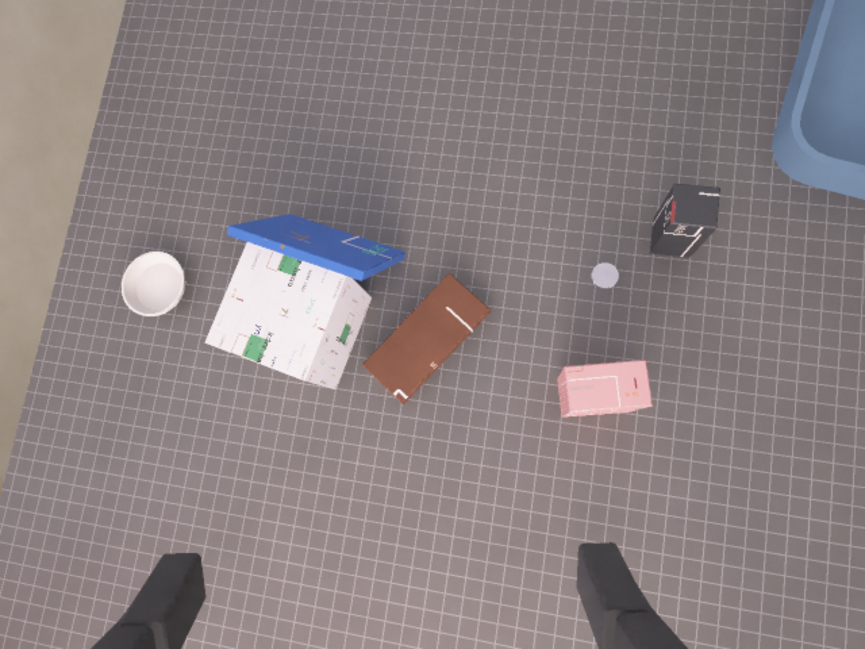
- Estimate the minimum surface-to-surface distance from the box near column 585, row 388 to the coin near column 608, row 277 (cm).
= 6.0
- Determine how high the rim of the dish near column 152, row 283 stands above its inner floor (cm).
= 0.9
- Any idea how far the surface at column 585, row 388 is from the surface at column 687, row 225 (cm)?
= 11.9
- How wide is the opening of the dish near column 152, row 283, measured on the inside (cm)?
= 4.7
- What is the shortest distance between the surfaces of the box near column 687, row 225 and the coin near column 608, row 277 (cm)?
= 2.5
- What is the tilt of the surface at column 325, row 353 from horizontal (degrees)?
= 90
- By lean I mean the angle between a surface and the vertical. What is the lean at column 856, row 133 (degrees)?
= 90
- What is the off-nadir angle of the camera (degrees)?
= 13
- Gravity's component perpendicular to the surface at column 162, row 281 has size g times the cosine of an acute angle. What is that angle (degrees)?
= 0
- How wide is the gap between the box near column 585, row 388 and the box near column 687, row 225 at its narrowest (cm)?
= 8.7
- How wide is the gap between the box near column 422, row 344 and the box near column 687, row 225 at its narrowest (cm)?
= 11.9
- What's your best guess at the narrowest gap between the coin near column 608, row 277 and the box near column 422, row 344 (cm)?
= 7.5
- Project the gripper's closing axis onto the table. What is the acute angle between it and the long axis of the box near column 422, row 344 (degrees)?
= 45
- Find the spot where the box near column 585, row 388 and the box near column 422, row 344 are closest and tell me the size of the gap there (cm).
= 6.6
